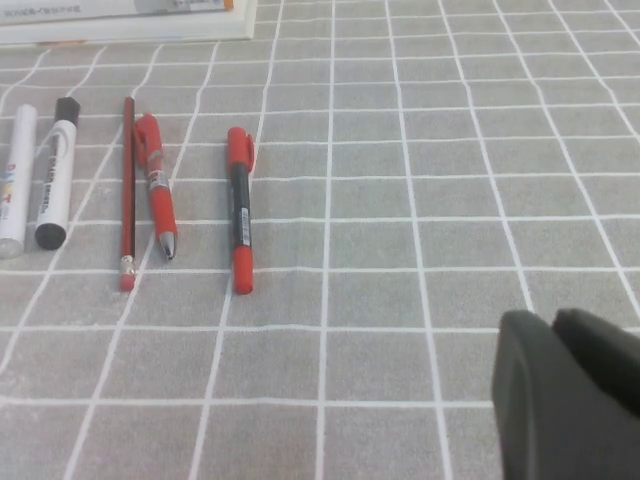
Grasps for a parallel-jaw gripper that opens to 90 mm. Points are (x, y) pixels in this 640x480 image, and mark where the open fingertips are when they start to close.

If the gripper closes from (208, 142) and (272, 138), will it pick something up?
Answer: No

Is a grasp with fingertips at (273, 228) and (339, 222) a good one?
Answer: No

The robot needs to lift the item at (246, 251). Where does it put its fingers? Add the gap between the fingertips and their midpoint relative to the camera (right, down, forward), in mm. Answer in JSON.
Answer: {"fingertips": [[212, 205], [268, 200]], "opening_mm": 32, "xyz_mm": [-41, -25, 348]}

